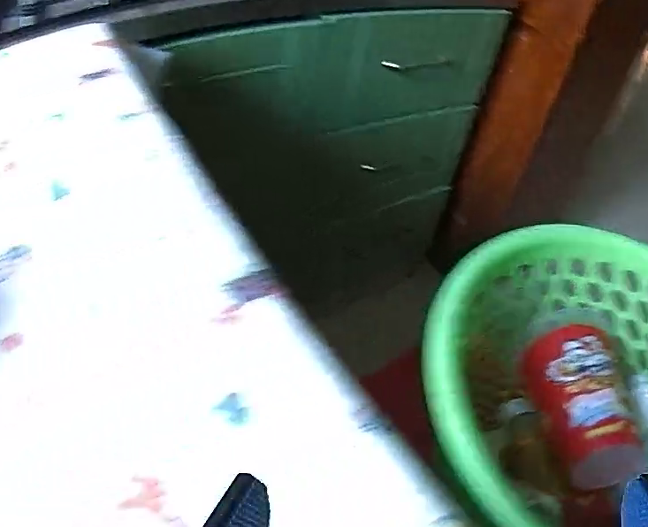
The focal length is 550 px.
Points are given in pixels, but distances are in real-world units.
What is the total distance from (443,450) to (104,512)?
15.3 centimetres

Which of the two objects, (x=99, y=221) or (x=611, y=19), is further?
(x=611, y=19)

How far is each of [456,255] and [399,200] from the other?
28.3cm

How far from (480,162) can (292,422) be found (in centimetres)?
102.3

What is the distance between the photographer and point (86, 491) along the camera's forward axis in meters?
0.183

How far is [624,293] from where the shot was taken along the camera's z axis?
1.191 feet

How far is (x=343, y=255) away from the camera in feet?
3.650

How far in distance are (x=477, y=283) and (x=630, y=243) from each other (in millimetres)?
138

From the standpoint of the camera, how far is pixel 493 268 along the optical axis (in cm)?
31.9

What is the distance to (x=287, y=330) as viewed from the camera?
247 mm

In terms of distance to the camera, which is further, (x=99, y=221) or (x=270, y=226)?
(x=270, y=226)

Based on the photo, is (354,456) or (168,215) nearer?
(354,456)

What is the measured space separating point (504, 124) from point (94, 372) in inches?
39.48

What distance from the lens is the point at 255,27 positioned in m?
0.676

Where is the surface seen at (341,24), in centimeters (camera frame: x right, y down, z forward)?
(1.1, -34.6, 73.9)

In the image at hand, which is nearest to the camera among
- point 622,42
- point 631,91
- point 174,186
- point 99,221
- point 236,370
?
point 236,370

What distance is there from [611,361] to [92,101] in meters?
0.436

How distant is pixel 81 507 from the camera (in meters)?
0.178

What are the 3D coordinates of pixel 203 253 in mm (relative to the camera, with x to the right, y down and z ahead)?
(-62, -6, 278)

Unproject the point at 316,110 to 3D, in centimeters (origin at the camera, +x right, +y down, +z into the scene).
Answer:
(-1.8, -23.6, 82.6)

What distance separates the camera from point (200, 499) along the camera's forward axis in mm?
186

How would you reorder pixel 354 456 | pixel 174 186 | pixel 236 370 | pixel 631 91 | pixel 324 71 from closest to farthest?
pixel 354 456 < pixel 236 370 < pixel 174 186 < pixel 324 71 < pixel 631 91

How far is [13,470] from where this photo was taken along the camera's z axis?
0.605 ft
